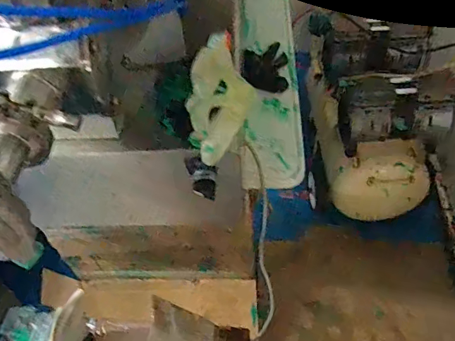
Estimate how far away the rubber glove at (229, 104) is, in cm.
45.3
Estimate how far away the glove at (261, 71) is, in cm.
73.3
